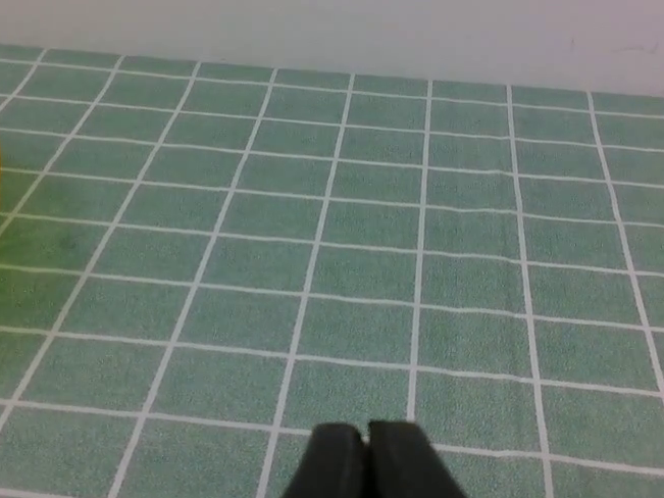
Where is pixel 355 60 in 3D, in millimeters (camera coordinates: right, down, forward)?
(16, -125, 613)

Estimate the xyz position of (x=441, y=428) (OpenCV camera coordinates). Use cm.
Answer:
(4.1, 6.7, 34.9)

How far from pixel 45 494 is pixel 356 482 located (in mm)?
245

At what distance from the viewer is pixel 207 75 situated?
59.8cm

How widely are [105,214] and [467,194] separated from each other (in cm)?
18.8

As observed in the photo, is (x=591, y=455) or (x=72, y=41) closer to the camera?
(x=591, y=455)

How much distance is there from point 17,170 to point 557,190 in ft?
0.95

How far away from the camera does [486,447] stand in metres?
0.34

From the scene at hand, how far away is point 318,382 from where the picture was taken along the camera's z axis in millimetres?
367

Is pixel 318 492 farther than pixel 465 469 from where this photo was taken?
No

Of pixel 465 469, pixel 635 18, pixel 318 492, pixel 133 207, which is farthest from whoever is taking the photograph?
pixel 635 18

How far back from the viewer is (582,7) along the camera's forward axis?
22.67 inches

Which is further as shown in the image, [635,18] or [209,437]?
[635,18]

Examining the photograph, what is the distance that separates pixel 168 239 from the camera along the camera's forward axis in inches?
17.46

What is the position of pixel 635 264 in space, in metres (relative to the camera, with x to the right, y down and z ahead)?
(0.145, 0.008, 0.446)

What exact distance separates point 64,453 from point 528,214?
262mm

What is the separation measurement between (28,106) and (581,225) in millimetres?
328

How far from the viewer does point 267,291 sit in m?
0.41

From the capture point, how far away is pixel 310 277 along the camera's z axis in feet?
1.39

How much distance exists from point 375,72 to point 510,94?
8.9cm

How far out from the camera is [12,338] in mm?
380

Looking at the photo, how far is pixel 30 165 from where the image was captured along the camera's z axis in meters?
0.50

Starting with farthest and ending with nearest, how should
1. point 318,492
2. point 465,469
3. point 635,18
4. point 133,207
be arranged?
point 635,18 → point 133,207 → point 465,469 → point 318,492
